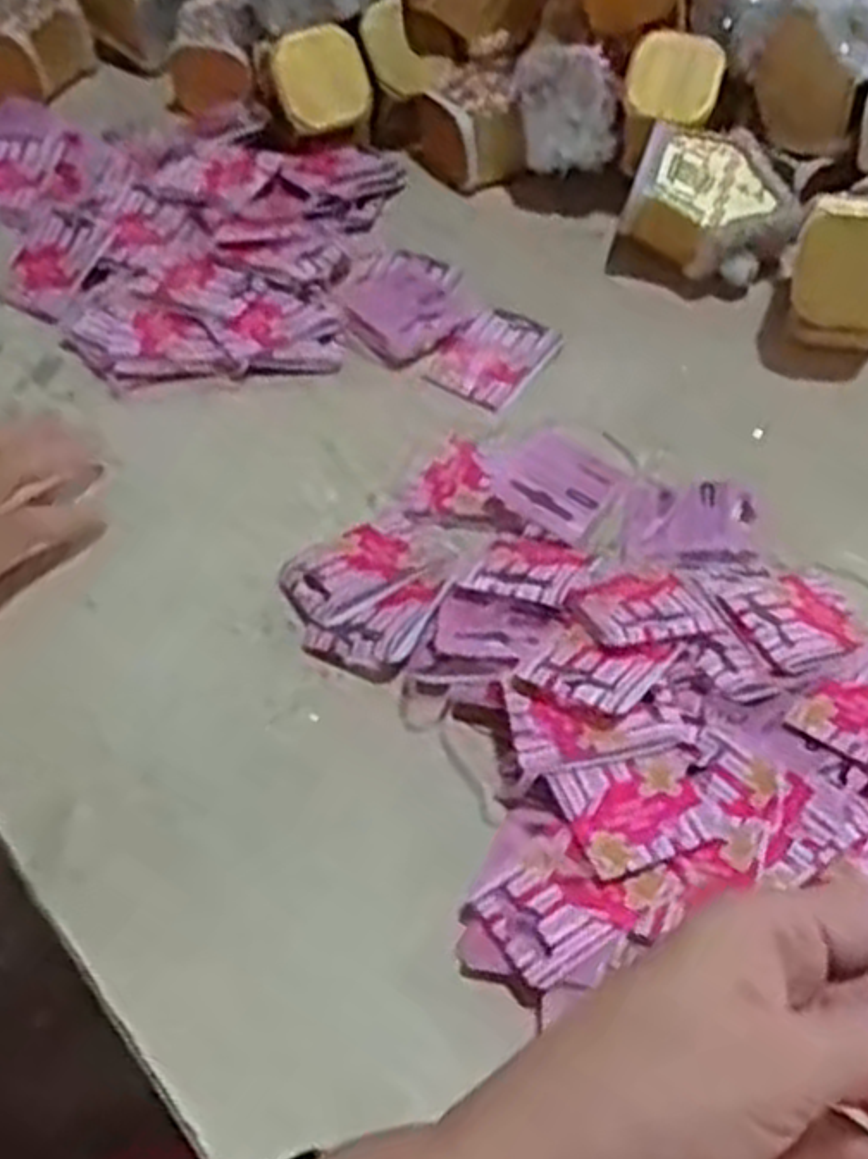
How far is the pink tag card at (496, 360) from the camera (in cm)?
62.9
